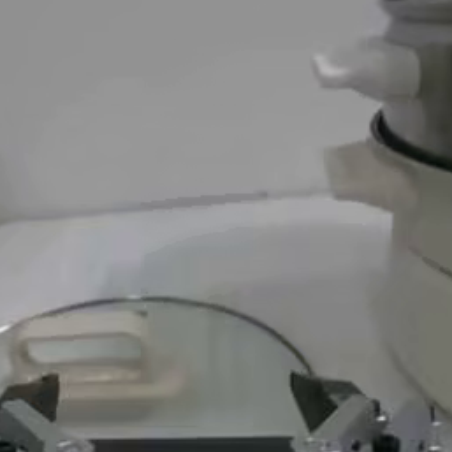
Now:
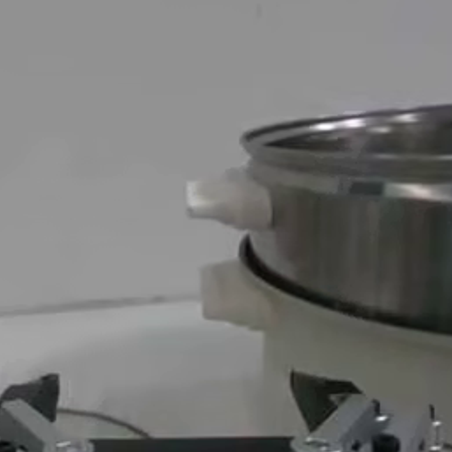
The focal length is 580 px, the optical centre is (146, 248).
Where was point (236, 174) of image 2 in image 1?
[376, 40]
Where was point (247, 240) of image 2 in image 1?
[380, 116]
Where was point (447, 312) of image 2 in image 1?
out of view
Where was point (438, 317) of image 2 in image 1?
out of view
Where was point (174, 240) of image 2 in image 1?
[280, 134]
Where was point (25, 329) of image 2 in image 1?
[128, 226]
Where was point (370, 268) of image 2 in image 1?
out of view
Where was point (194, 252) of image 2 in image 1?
[300, 147]
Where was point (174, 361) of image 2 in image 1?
[282, 255]
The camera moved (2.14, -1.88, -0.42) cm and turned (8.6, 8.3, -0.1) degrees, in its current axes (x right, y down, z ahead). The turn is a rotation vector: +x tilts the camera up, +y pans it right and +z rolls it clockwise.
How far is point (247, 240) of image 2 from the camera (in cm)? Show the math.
Same point in image 1: (380, 116)
Lens distortion: small
With the camera's turn undone = (380, 116) rotated by (-8.6, -8.3, 0.1) degrees = (283, 209)
Parallax in x = 283 - 247 = 36 px
Pixels from centre = 283 - 146 = 137 px
Depth = (focal length × move right - pixels from centre × move ahead) / parallax = (580 × 2.14 - 137 × (-0.42)) / 36 = (1241.2 - (-57.54)) / 36 = 1298.74 / 36 = 36.1 cm
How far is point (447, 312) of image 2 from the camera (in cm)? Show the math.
Same point in image 1: out of view, so can't triangulate
Estimated depth ≈ 23.2 cm
